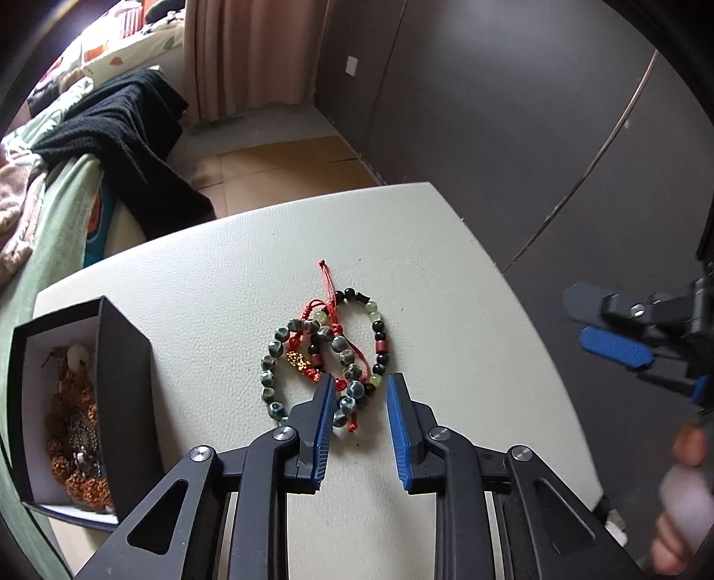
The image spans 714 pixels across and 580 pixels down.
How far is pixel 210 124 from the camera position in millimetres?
1008

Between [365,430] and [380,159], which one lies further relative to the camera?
[380,159]

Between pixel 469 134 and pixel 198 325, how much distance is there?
0.67 meters

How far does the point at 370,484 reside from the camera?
0.422 ft

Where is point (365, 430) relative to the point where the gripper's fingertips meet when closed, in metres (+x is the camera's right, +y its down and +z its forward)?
(0.003, 0.032, 0.013)

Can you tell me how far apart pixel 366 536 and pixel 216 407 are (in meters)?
0.11

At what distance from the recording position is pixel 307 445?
76 millimetres

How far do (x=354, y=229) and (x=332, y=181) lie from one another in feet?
2.64

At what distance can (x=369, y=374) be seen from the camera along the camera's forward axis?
0.16m

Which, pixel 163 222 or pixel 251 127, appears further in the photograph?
pixel 251 127

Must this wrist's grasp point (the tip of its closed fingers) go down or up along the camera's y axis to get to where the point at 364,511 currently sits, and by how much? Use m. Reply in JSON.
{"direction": "down", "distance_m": 0.074}

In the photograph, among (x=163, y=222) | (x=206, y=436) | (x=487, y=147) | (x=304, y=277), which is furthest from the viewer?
(x=163, y=222)

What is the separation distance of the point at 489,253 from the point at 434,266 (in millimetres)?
486

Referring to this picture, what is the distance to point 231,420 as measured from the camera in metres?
0.13

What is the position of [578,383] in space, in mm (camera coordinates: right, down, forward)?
(473, 159, 440)

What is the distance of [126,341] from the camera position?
4.25 inches

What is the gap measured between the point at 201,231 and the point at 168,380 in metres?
0.12

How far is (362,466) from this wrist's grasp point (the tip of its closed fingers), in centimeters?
5.1

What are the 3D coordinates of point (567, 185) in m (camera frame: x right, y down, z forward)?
(0.383, -0.229, 0.360)

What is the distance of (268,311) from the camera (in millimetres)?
167

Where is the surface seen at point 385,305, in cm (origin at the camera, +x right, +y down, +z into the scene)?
(1.7, -0.3, 18.4)

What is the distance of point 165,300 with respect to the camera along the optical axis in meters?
0.15

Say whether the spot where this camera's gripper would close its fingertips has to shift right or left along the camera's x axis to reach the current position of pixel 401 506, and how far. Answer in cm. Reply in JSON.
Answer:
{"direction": "right", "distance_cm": 2.4}

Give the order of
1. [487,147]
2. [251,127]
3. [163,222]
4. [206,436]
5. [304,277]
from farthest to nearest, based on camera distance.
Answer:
[251,127] → [163,222] → [487,147] → [304,277] → [206,436]

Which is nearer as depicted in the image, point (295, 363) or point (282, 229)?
point (295, 363)

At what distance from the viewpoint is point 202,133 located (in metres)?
0.98

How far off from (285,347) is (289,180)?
0.89 m
